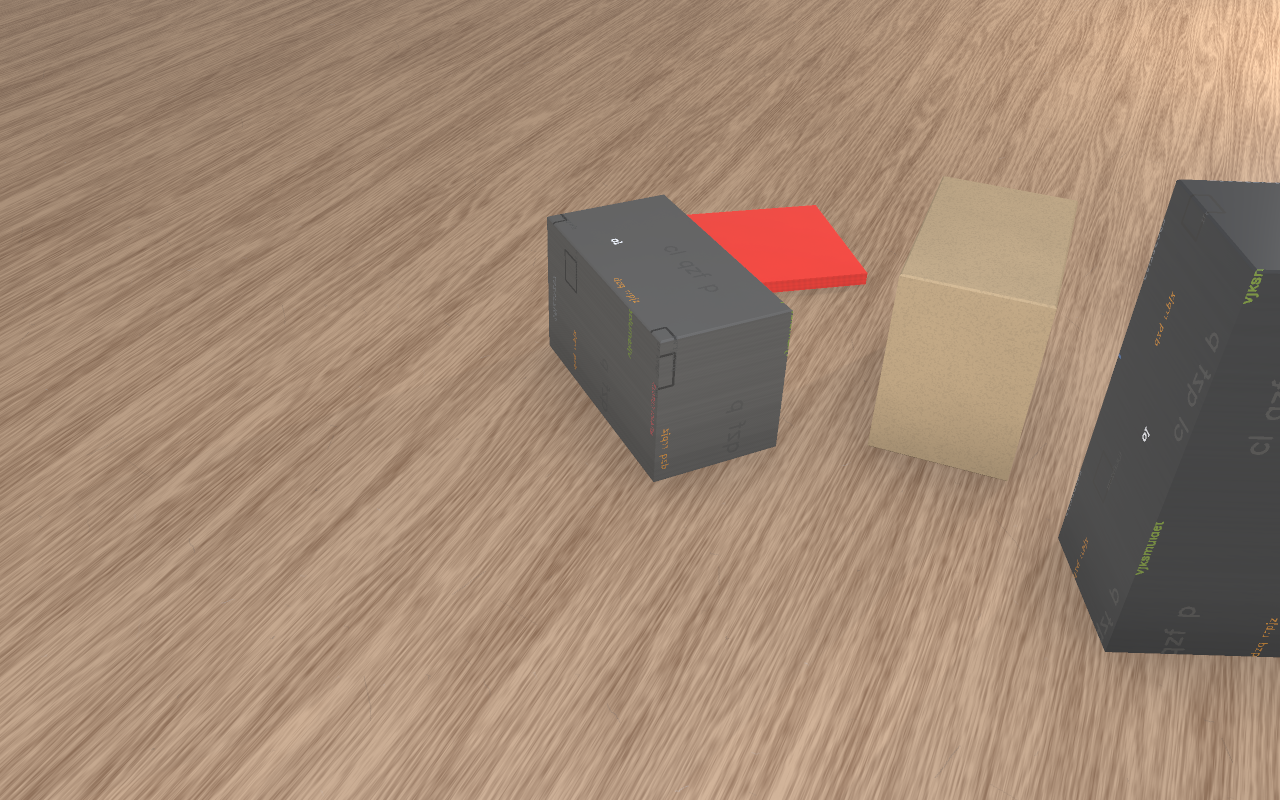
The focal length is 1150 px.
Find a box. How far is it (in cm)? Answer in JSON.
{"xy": [972, 325], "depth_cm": 49.2}
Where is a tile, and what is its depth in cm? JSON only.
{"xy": [785, 247], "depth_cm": 69.0}
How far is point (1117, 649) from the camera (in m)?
0.444
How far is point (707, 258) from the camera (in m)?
0.534
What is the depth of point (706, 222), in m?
0.714
